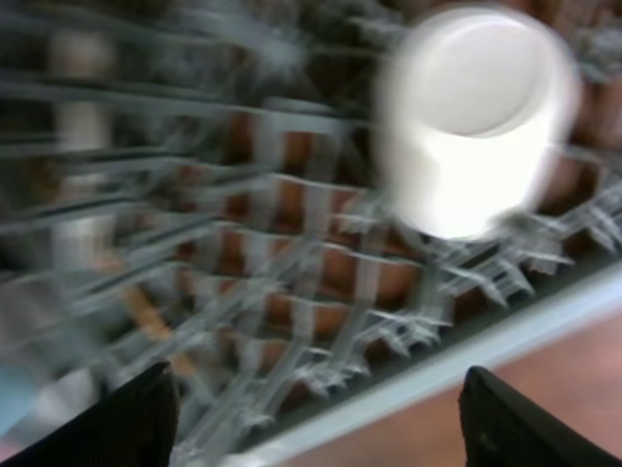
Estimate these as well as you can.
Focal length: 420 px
So is the surface at (x=38, y=29) further from the camera than 0.15 m, would you say? (Y/N) -> Y.
So is the surface at (x=171, y=296) further from the camera than 0.2 m, would you say? (Y/N) -> Y.
So is the surface at (x=577, y=330) further from the camera than 0.56 m, would you say? (Y/N) -> N.
So is the surface at (x=154, y=288) further from the camera than 0.7 m, would you say? (Y/N) -> N.
So is the surface at (x=270, y=427) further from the camera than 0.1 m, would you say? (Y/N) -> Y.
So is the surface at (x=407, y=420) further from the camera than 0.5 m, would you say? (Y/N) -> N.
Estimate how far from the lens the surface at (x=547, y=27) is. Give it in m. -> 0.206
The surface at (x=154, y=288) from the surface at (x=38, y=29), distance (m)? -> 0.201
